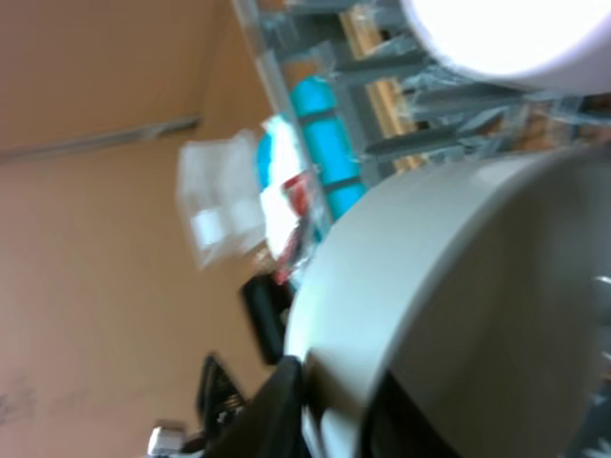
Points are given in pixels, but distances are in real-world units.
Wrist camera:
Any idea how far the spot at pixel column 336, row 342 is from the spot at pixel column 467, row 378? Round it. About 8 centimeters.
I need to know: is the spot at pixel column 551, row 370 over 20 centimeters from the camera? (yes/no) No.
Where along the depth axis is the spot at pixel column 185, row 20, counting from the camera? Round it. I'd say 68 centimeters.
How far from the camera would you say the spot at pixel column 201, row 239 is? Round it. It's roughly 97 centimeters from the lens.
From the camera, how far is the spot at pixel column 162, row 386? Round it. About 106 centimeters from the camera.
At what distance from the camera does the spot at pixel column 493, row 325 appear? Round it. It's roughly 14 centimeters from the lens.
